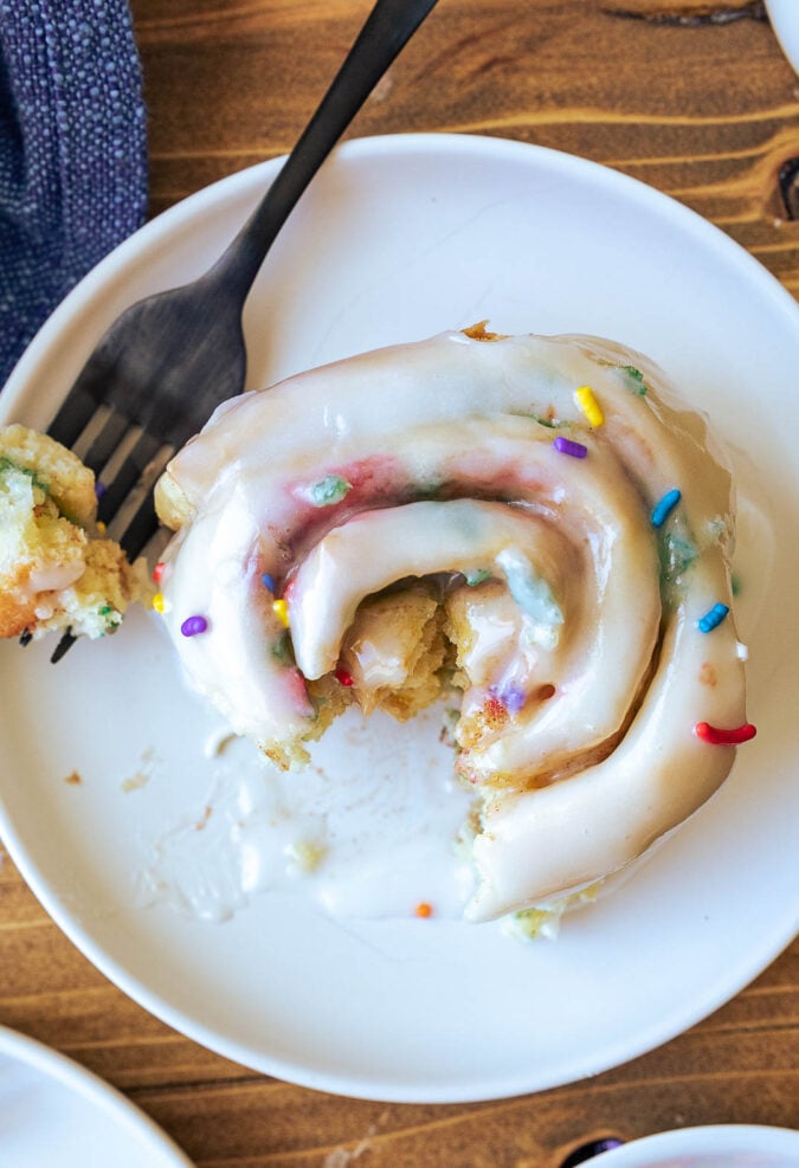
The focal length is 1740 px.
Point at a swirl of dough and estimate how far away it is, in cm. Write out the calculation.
Pixel: (502, 574)
Opposite edges: (204, 432), (743, 726)
Span in pixels = √((743 - 204)² + (726 - 432)²) = 614 px
True span ≈ 11.2 cm
Distance = focal length × true span / span in pixels = 1740 × 11.2 / 614 = 31.7 cm
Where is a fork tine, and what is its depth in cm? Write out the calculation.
Pixel: (127, 476)
Opposite edges: (100, 520), (152, 436)
Span in pixels = √((152 - 100)² + (520 - 436)²) = 99 px
True span ≈ 2.0 cm
Distance = focal length × true span / span in pixels = 1740 × 2.0 / 99 = 35.2 cm
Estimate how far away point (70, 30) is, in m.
0.336
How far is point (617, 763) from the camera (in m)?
0.316
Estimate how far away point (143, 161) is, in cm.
34.6
